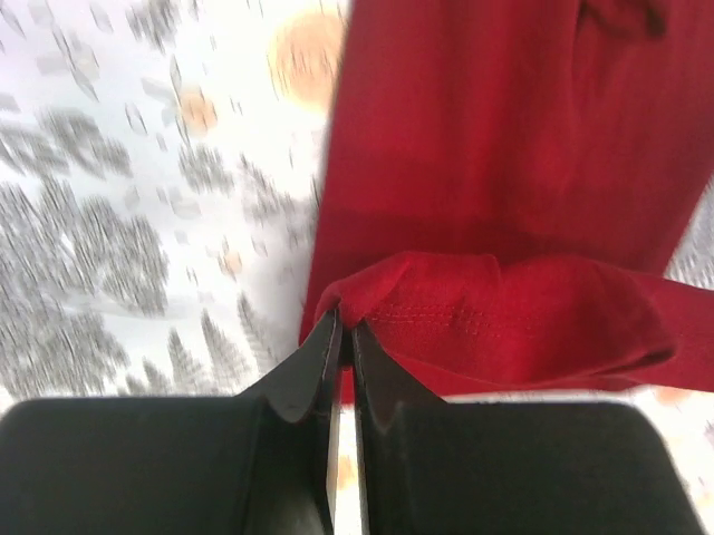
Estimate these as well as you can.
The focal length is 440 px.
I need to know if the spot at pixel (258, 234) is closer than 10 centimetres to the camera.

no

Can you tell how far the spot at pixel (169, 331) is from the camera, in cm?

20.8

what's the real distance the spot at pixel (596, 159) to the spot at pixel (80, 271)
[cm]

25.3

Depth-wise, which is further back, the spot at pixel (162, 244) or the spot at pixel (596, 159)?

spot at pixel (596, 159)

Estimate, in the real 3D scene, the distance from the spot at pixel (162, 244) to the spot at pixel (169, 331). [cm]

4.4

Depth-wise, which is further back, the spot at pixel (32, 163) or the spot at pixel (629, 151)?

spot at pixel (629, 151)

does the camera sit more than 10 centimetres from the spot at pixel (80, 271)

yes

